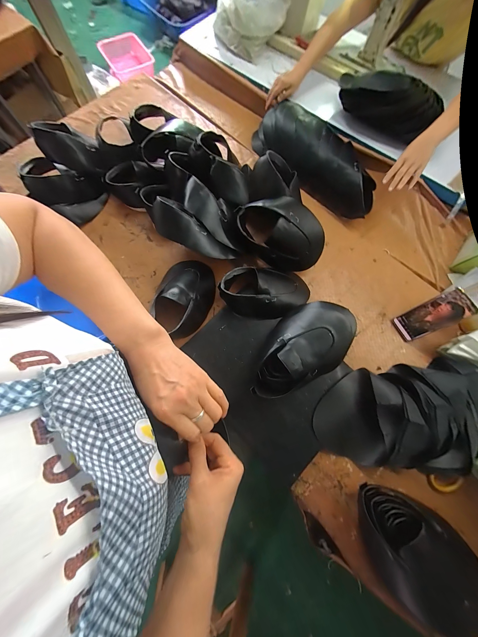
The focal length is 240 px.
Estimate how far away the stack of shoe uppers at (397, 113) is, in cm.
73.0
